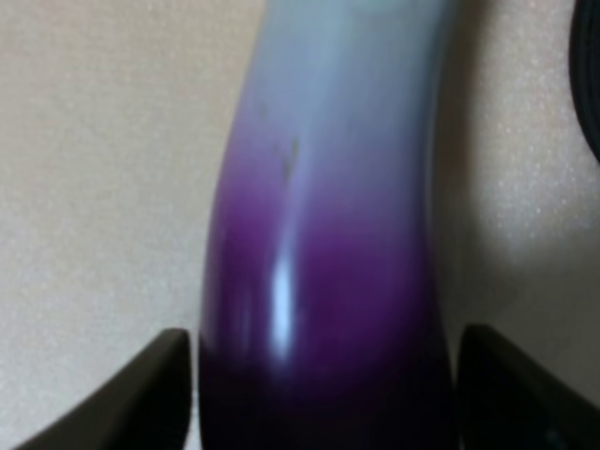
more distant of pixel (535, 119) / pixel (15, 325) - pixel (15, 325)
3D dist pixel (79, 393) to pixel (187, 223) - 0.052 meters
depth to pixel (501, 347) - 0.106 meters
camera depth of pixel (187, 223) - 0.131 meters
